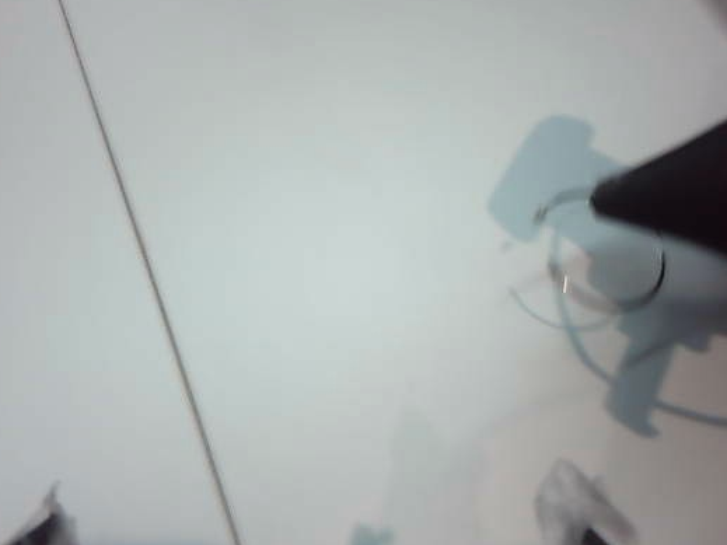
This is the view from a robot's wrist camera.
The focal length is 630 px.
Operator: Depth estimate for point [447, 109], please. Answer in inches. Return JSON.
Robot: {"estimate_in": 12.8}
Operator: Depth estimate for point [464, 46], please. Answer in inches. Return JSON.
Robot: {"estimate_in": 13.7}
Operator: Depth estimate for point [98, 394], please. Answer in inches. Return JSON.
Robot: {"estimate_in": 9.7}
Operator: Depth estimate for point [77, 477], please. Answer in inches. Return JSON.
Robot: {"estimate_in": 9.1}
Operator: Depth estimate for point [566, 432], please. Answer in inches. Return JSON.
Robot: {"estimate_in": 9.9}
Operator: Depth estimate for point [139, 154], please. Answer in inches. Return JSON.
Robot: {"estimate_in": 11.8}
